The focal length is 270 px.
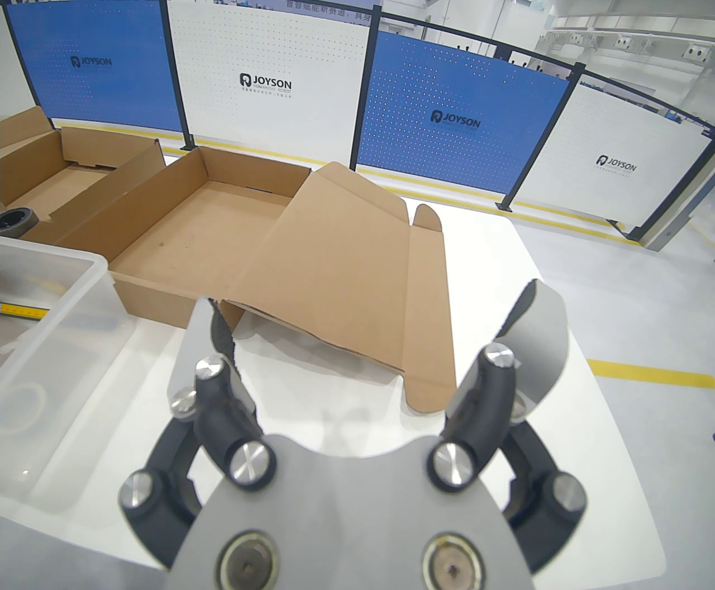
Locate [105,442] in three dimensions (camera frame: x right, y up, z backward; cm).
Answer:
(-22.1, -13.7, -21.4)

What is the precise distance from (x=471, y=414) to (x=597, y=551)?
31.6cm

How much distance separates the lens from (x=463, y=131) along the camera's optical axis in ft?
6.950

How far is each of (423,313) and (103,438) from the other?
1.185 feet

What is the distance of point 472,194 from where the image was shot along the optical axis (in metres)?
2.529

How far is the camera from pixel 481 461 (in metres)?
0.062

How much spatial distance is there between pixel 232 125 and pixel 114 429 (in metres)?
2.690

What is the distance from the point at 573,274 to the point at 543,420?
2093 millimetres

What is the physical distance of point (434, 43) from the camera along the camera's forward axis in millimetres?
1743

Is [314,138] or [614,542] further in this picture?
[314,138]

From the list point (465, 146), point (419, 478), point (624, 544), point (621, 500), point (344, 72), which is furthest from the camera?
point (465, 146)

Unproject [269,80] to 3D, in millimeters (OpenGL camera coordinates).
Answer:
(-685, 1579, -1995)

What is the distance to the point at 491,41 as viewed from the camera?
5.833 feet

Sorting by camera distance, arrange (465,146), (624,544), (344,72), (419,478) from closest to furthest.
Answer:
(419,478), (624,544), (344,72), (465,146)

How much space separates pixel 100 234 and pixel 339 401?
1.195ft

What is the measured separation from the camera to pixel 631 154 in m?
2.030

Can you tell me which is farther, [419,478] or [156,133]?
[156,133]

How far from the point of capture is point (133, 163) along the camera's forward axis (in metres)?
0.416

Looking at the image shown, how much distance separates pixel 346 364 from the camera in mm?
303

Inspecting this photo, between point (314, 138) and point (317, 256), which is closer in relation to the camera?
point (317, 256)

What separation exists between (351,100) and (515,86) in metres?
1.210

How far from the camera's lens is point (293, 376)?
28.3 centimetres

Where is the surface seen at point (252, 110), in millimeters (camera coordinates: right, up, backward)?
(-880, 1446, -2160)
